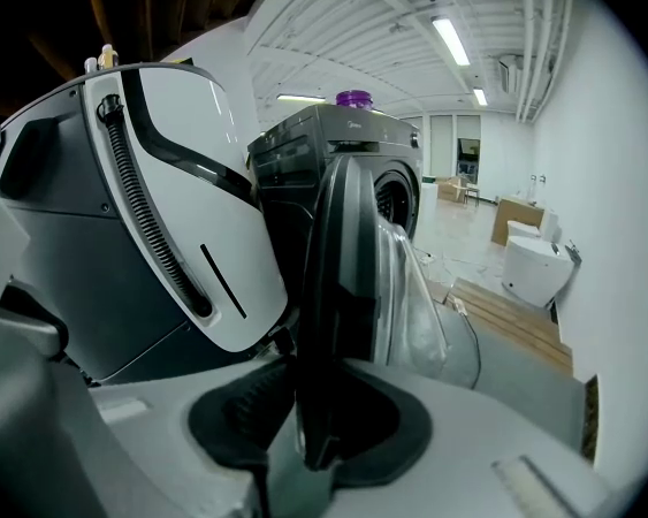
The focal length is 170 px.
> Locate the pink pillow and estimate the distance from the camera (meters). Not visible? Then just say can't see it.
can't see it
> Point to a washing machine, then give the depth in meters. Not visible? Then just say can't see it.
[341, 150], 0.398 metres
